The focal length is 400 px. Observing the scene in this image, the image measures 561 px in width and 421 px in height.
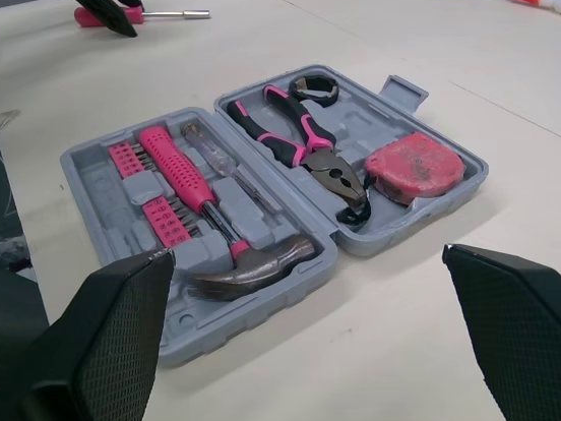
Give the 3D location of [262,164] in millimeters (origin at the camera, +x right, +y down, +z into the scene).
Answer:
(-13, -33, 291)

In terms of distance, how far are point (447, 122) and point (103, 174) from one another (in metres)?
0.29

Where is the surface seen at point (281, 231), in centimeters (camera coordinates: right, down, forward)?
(0.0, 1.3, 25.0)

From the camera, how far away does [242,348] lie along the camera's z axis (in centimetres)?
20.5

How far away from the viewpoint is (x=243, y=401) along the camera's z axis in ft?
0.61

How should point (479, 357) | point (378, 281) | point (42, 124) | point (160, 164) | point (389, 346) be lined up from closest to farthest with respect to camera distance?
1. point (479, 357)
2. point (389, 346)
3. point (378, 281)
4. point (160, 164)
5. point (42, 124)

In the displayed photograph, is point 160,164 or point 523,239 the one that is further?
point 160,164

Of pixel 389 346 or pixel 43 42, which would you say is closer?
pixel 389 346

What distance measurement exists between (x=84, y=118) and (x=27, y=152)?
59 millimetres

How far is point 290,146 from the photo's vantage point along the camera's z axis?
301 millimetres

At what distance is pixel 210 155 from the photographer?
11.78 inches

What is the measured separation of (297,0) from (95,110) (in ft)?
1.16

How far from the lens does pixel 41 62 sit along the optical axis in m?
0.46

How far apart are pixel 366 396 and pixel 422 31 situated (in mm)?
451

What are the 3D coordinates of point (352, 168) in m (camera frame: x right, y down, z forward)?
(0.050, -0.030, 0.287)

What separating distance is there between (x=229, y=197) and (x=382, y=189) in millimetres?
104

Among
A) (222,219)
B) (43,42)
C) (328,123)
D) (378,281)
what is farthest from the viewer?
(43,42)

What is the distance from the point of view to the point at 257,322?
213 millimetres

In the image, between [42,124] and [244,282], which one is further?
[42,124]

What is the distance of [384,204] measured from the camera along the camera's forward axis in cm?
27.2

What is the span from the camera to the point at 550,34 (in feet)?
1.57

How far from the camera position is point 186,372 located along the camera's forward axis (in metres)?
0.20

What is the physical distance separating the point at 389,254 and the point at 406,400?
0.286 feet
